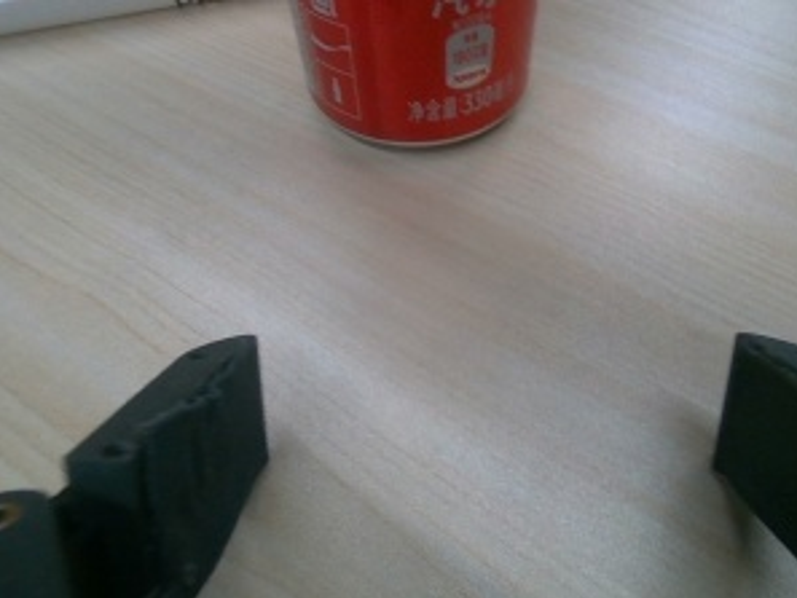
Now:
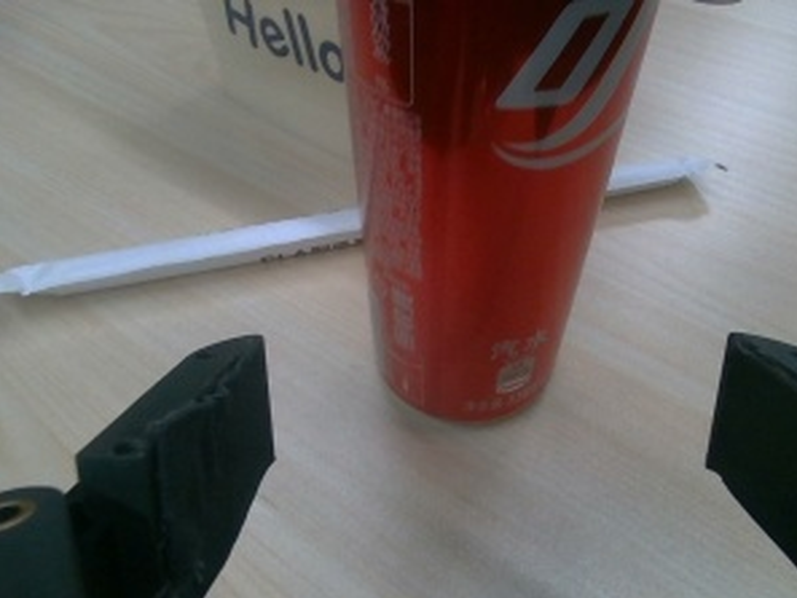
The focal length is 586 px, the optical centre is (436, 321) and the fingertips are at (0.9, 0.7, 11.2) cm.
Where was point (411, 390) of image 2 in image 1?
[345, 99]
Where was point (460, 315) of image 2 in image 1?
out of view
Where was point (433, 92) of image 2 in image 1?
out of view
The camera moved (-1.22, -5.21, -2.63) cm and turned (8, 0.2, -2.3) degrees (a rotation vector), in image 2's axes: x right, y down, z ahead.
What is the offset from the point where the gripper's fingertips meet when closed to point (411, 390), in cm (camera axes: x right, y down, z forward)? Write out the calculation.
Match in image 1: (345, 99)
Lens distortion: small
Corrected for the turn = (345, 99) rotated by (-8, -0.2, 2.3) degrees = (354, 185)
Disparity in y = 185 − 390 = -205 px
Pixels from centre = 185 − 321 = -136 px
Depth = (focal length × move down − pixels from centre × move ahead) ÷ disparity = (586 × (-5.21) − (-136) × (-2.63)) ÷ (-205) = (-3053.06 − 357.68) ÷ (-205) = -3410.74 ÷ (-205) = 16.6 cm
Right of the camera = (x − centre x) × depth ÷ focal length = (411 − 436) × 16.6 ÷ 586 = -0.7 cm
Down from the camera = (y − centre y) × depth ÷ focal length = (390 − 321) × 16.6 ÷ 586 = 2.0 cm
From the fingertips = (right, down, depth) − fingertips = (-0.7, 2.0, 16.6) − (0.9, 0.7, 11.2) = (-1.6, 1.3, 5.4) cm
Between the fingers? no
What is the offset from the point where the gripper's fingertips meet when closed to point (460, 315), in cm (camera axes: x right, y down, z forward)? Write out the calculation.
Match in image 1: out of view, so can't triangulate
Depth by eye ≈ 13.6 cm
Right of the camera = (x − centre x) × depth ÷ focal length = (460 − 436) × 13.6 ÷ 586 = 0.6 cm
Down from the camera = (y − centre y) × depth ÷ focal length = (315 − 321) × 13.6 ÷ 586 = -0.1 cm
From the fingertips = (right, down, depth) − fingertips = (0.6, -0.1, 13.6) − (0.9, 0.7, 11.2) = (-0.3, -0.8, 2.4) cm
Between the fingers? no
